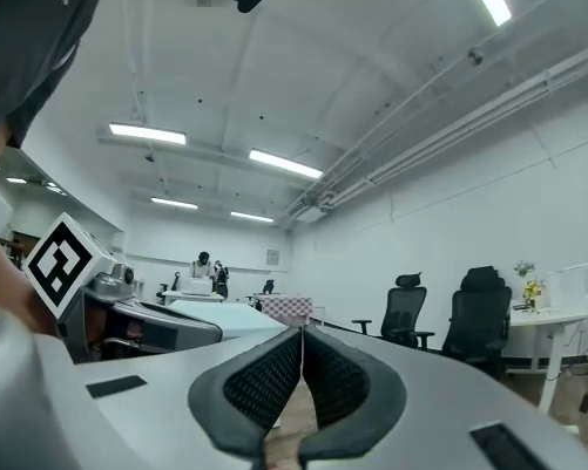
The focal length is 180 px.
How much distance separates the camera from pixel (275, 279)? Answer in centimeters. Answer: about 618.3 cm
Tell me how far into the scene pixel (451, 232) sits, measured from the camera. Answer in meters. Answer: about 1.926 m
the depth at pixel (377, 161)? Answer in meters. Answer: about 3.217 m
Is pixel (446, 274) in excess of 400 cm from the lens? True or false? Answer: false
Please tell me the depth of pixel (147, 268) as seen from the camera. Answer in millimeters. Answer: about 4535 mm
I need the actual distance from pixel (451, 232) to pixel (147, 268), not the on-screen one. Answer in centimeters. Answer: about 720.1 cm
